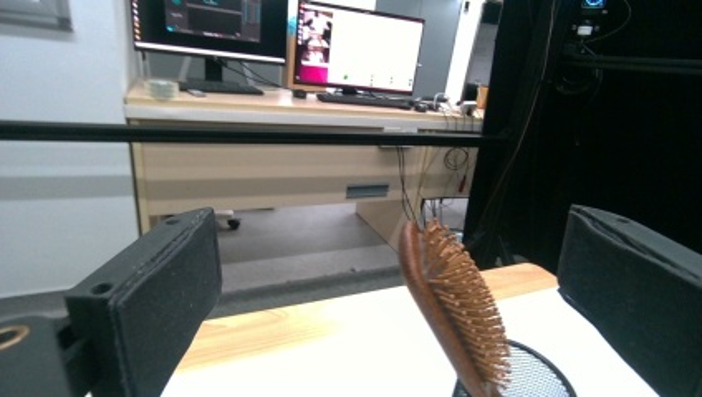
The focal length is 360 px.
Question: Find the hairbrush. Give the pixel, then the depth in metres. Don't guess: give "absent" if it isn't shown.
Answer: (451, 311), 0.2m

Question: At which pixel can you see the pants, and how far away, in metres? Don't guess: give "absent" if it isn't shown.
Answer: absent

